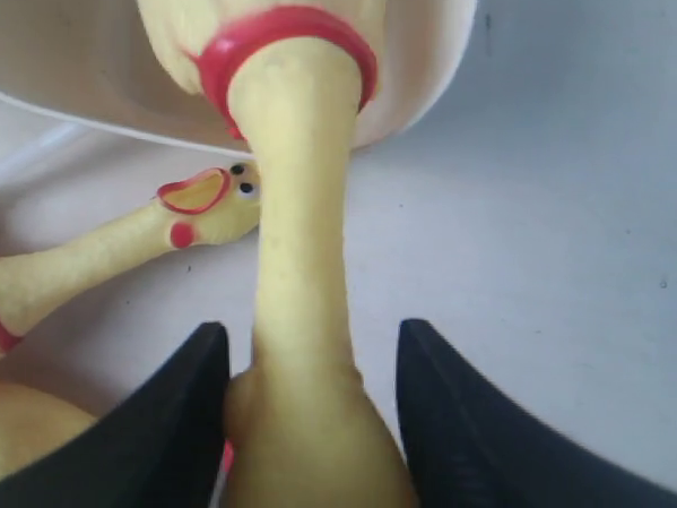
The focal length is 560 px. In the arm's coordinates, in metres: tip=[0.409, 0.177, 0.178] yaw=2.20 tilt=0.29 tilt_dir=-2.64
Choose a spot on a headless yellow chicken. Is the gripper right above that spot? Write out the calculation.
Headless yellow chicken: pixel (7, 423)
Spot straight below the gripper: (311, 360)
Offset right in the picture ≈ -0.134 m
Offset up in the picture ≈ -0.081 m
Picture right, in the arm's axes = (cos(yaw), sin(yaw)) = (cos(2.20), sin(2.20)) = (-0.589, 0.808)
Picture up, in the arm's axes = (-sin(yaw), cos(yaw)) = (-0.808, -0.589)
Move = offset right × picture right + offset up × picture up = -0.134 × (-0.589, 0.808) + (-0.081) × (-0.808, -0.589) = (0.144, -0.061) m
Goal = tip + move = (0.409, 0.177) + (0.144, -0.061) = (0.553, 0.116) m
Length of the move = √(0.144² + (-0.061)²) = 0.156 m
Lined up (within 0.02 m)? 0.156 ≥ 0.02, so no
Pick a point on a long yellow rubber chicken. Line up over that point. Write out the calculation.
Long yellow rubber chicken: pixel (278, 43)
Spot straight below the gripper: (311, 360)
Offset right in the picture ≈ -0.008 m
Offset up in the picture ≈ 0.072 m
Picture right, in the arm's axes = (cos(yaw), sin(yaw)) = (cos(2.20), sin(2.20)) = (-0.589, 0.808)
Picture up, in the arm's axes = (-sin(yaw), cos(yaw)) = (-0.808, -0.589)
Move = offset right × picture right + offset up × picture up = -0.008 × (-0.589, 0.808) + 0.072 × (-0.808, -0.589) = (-0.053, -0.049) m
Goal = tip + move = (0.409, 0.177) + (-0.053, -0.049) = (0.356, 0.128) m
Length of the move = √((-0.053)² + (-0.049)²) = 0.072 m
Lined up before moving (within 0.02 m)? 0.072 ≥ 0.02, so no
